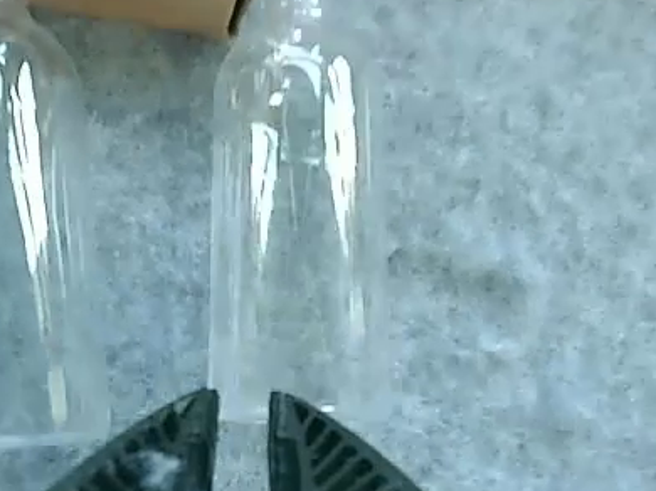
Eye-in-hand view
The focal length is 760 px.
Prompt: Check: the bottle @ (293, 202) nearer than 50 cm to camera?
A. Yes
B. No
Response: A

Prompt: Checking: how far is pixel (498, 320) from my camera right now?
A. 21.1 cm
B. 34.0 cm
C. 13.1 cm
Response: A

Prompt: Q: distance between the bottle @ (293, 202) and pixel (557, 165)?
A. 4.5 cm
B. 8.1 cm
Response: B

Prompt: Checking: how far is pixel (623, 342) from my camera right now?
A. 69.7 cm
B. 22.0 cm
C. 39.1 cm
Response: B

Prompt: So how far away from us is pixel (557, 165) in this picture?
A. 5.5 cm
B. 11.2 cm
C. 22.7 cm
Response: C

